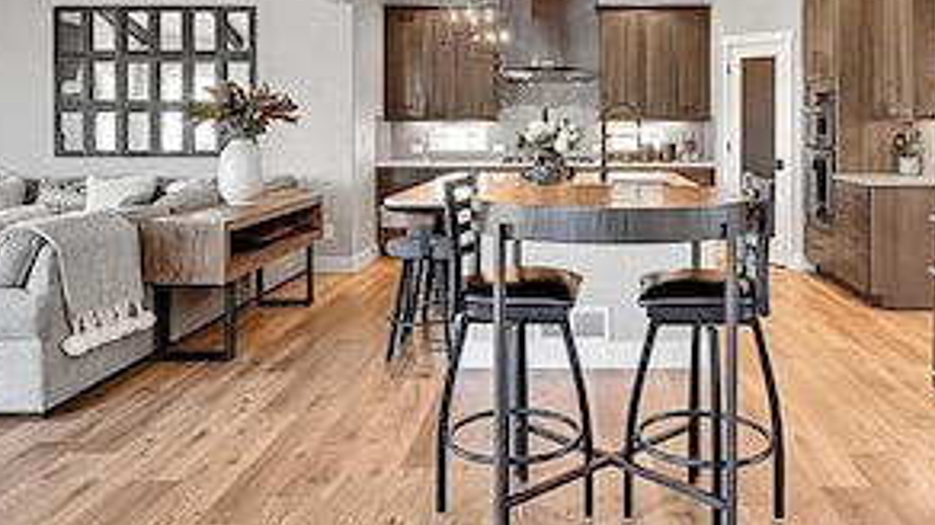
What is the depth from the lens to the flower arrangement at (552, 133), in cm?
482.4
